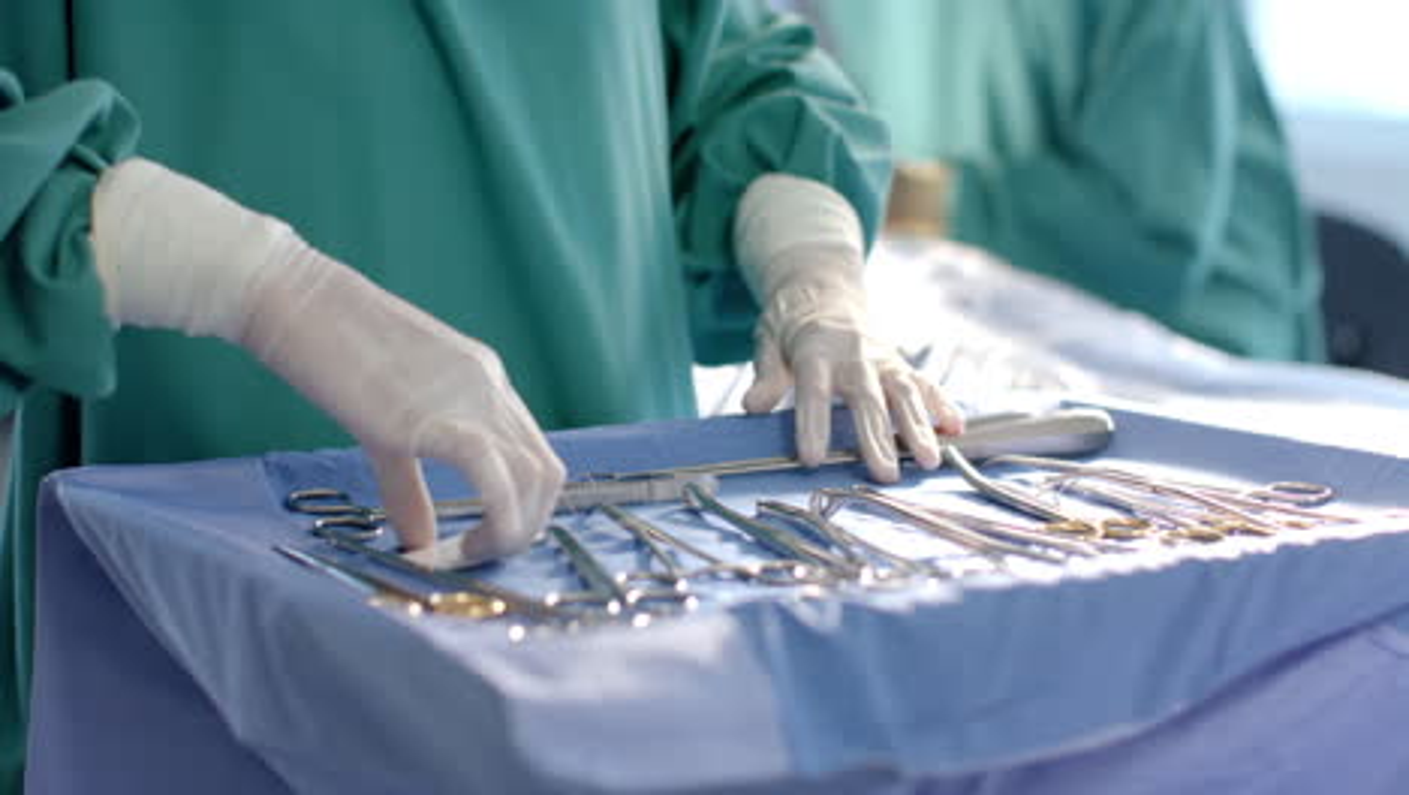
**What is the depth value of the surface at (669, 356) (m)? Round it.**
1.47m.

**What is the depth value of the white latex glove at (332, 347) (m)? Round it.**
1.08m.

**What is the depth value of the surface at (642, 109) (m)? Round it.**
1.42m.

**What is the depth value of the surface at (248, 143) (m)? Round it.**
1.24m.

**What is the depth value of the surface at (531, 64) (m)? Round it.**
1.34m.

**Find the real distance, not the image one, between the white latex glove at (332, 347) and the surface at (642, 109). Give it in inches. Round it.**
16in.

